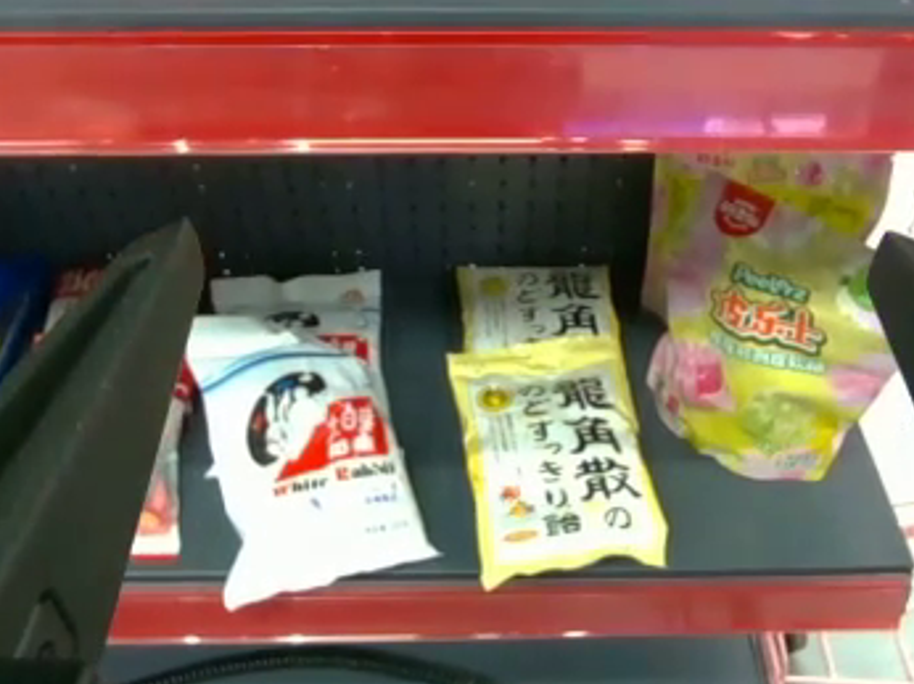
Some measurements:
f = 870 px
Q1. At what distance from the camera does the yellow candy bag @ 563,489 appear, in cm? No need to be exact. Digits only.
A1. 57

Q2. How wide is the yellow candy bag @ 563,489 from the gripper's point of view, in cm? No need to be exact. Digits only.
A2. 12

